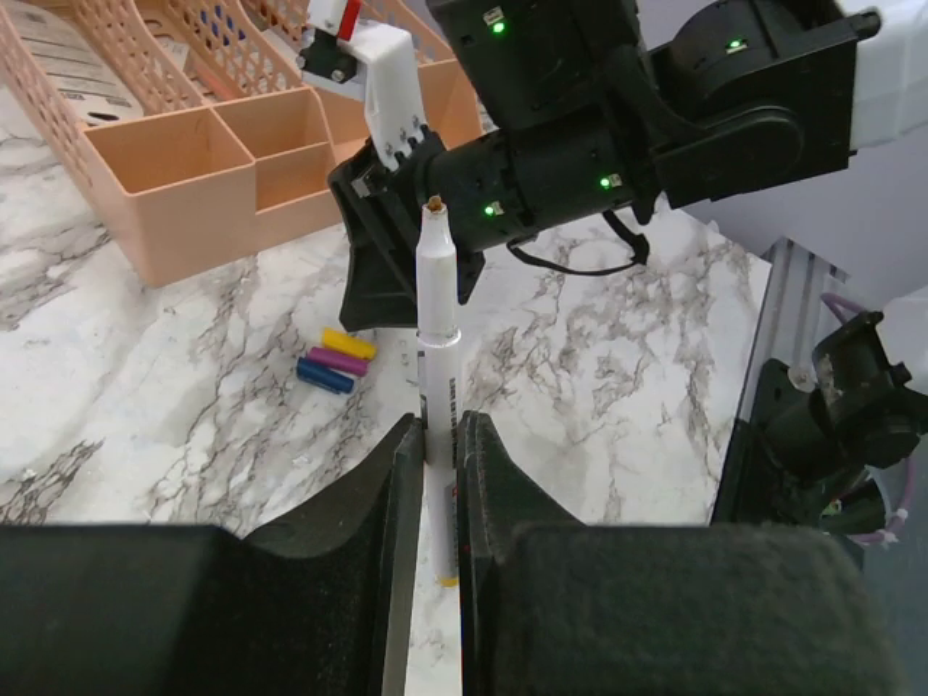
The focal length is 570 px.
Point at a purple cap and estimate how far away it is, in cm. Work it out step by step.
Pixel: (321, 355)
Endpoints: (309, 352), (367, 370)
Size in pixels = √((367 − 309)² + (370 − 352)²) = 61 px
Actual size ≈ 4.2 cm
Distance = focal length × actual size ÷ size in pixels = 570 × 4.2 ÷ 61 = 39.2 cm
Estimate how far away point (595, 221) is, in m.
0.596
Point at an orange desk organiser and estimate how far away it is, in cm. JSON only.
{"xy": [197, 184], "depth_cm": 35.6}
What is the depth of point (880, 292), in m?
0.664
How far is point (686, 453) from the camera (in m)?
0.463
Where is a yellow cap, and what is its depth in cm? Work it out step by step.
Pixel: (353, 347)
Endpoints: (323, 336), (374, 354)
Size in pixels = √((374 − 323)² + (354 − 336)²) = 54 px
Actual size ≈ 3.9 cm
Distance = focal length × actual size ÷ size in pixels = 570 × 3.9 ÷ 54 = 41.2 cm
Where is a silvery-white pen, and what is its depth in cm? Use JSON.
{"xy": [437, 254], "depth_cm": 11.4}
